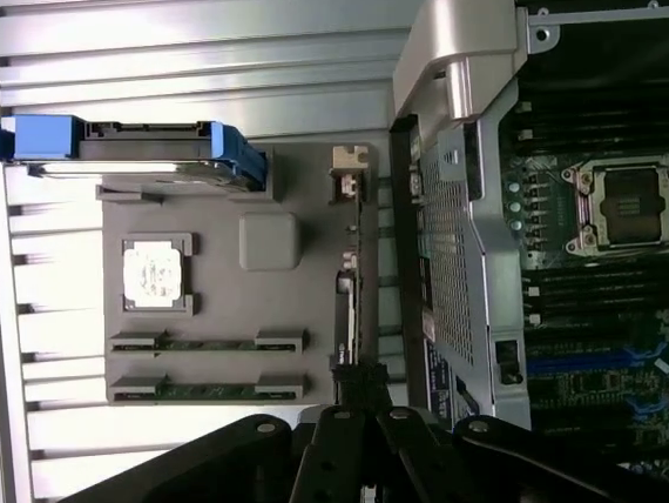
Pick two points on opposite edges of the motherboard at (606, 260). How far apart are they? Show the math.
Physical size ≈ 27.9 cm
Edges: (606, 91), (606, 451)
Size in the image = 451 - 91 = 360 px
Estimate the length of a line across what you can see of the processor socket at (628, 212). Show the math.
Physical size ≈ 7.1 cm
Edges: (625, 157), (631, 249)
Size in the image = √((631 - 625)² + (249 - 157)²) = 92 px
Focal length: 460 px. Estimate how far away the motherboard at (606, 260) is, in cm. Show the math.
Distance from the camera = focal length × physical size / size in the image = 460 × 27.9 / 360 = 35.6 cm
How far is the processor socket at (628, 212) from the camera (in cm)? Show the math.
Distance from the camera = focal length × physical size / size in the image = 460 × 7.1 / 92 = 35.5 cm
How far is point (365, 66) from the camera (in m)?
0.373
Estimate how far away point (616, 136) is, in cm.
35.3
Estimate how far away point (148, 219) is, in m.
0.362
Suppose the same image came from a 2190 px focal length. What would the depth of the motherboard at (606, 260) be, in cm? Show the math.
Distance from the camera = focal length × physical size / size in the image = 2190 × 27.9 / 360 = 169.7 cm
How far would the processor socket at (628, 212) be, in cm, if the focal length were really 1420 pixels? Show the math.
Distance from the camera = focal length × physical size / size in the image = 1420 × 7.1 / 92 = 109.6 cm
